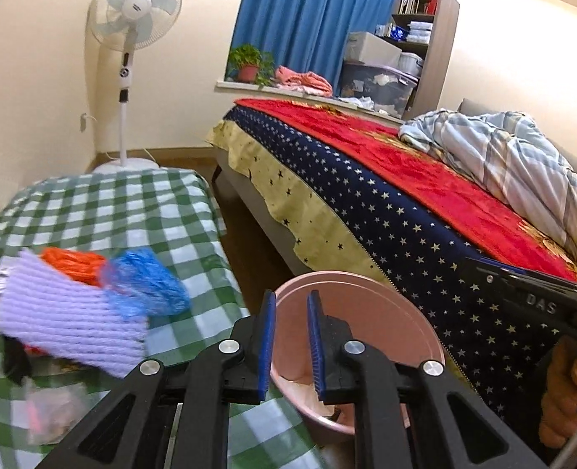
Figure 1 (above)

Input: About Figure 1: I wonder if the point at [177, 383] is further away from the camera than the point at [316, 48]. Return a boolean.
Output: false
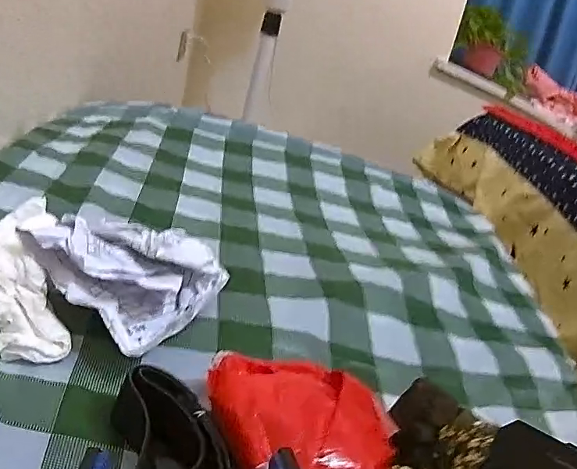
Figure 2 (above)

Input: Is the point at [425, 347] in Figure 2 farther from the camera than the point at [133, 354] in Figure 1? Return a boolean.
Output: true
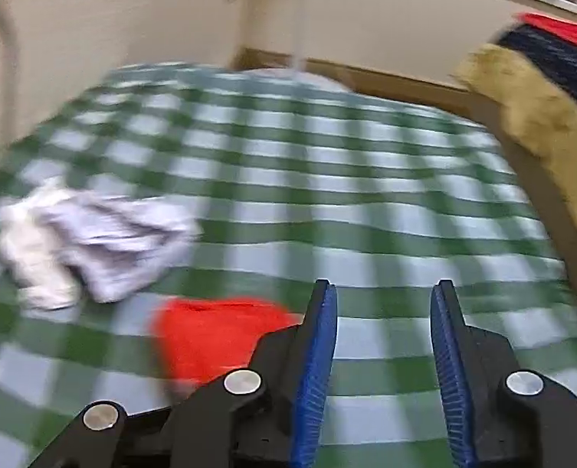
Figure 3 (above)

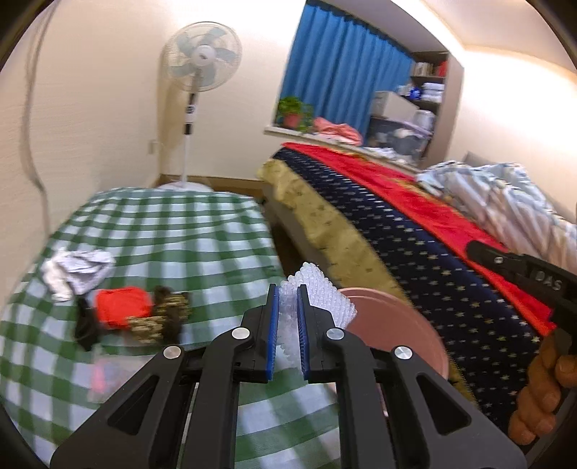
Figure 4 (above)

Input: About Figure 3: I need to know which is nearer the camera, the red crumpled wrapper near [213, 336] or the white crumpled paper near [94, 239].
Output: the red crumpled wrapper
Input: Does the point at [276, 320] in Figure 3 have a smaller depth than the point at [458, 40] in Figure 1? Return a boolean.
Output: true
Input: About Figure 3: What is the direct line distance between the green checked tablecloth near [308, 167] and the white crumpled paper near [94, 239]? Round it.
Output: about 22 cm
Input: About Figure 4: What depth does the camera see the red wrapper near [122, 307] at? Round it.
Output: about 19 cm
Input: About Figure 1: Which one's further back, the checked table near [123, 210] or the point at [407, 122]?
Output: the point at [407, 122]
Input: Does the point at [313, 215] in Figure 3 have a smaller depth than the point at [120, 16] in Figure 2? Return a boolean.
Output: true
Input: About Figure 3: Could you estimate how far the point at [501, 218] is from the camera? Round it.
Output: about 38 cm
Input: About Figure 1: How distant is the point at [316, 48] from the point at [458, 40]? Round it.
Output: about 161 cm
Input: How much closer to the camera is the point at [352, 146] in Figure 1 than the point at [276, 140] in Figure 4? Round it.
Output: 103 cm
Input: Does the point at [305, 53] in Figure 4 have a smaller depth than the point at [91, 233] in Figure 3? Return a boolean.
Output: false
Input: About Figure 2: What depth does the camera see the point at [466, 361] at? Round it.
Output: about 27 cm
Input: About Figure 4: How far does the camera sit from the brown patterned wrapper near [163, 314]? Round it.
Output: about 20 cm
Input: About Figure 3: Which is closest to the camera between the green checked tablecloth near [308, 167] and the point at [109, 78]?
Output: the green checked tablecloth near [308, 167]
